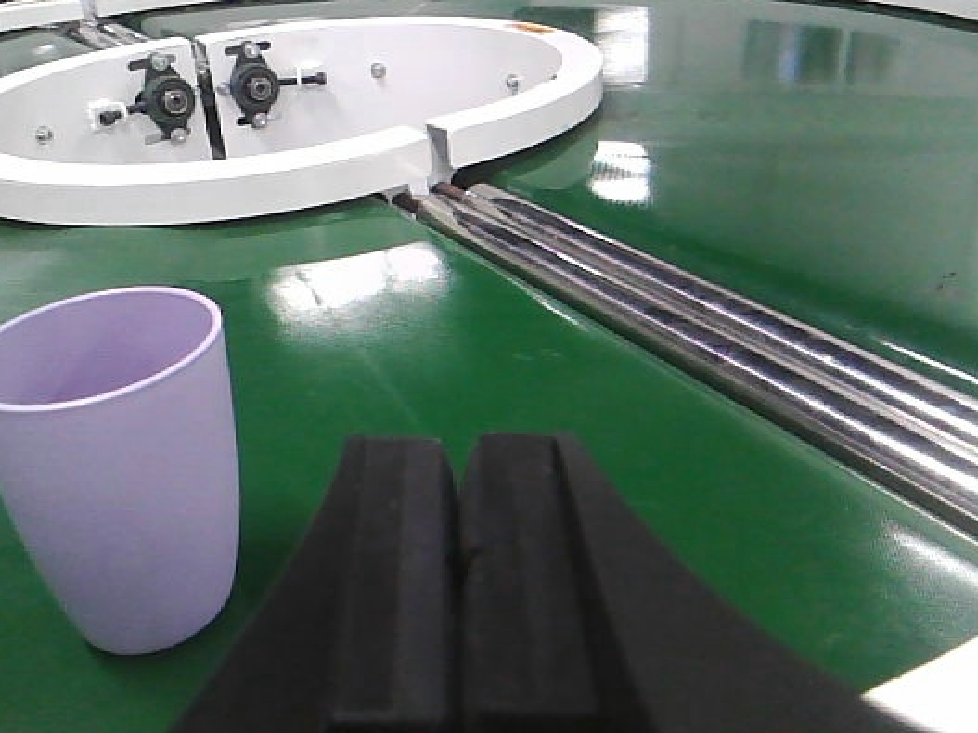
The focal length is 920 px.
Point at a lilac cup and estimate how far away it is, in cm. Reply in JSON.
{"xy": [106, 461], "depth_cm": 26.8}
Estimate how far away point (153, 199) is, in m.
0.642
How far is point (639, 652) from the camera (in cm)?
7.9
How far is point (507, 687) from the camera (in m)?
0.071
